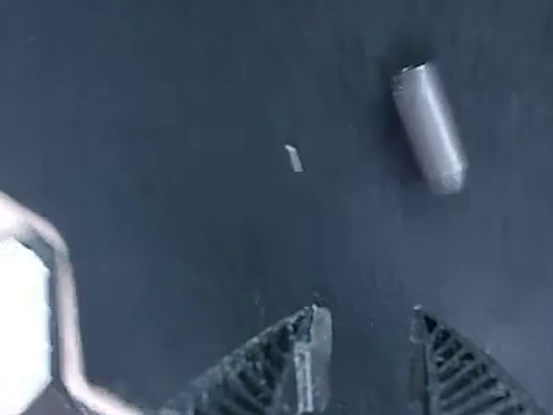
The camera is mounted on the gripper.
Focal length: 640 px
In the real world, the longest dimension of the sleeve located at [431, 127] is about forty-seven millimetres.
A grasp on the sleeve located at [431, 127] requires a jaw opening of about seventeen millimetres.
